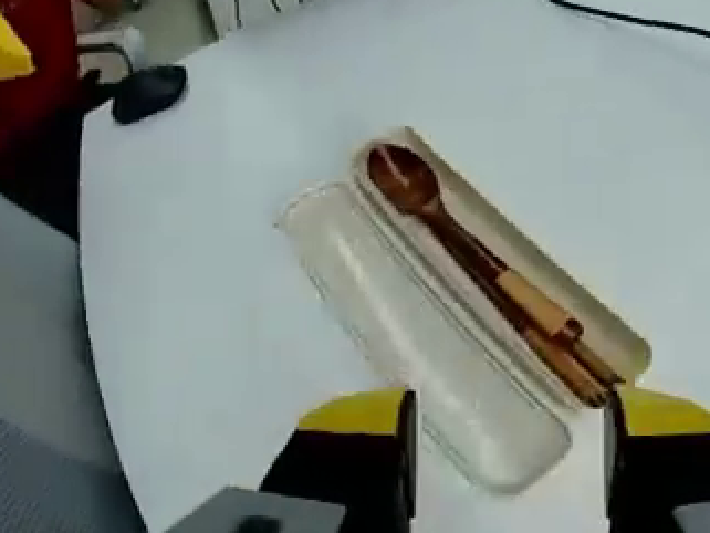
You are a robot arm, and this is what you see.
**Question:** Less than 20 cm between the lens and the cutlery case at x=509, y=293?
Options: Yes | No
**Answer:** No

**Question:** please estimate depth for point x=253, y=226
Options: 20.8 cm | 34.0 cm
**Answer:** 34.0 cm

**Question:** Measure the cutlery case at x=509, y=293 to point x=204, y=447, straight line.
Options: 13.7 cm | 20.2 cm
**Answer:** 20.2 cm

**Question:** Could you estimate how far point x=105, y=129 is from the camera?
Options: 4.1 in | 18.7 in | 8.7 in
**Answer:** 18.7 in

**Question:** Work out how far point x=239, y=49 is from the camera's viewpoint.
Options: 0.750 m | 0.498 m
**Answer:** 0.498 m

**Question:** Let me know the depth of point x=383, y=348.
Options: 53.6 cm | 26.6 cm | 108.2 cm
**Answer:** 26.6 cm

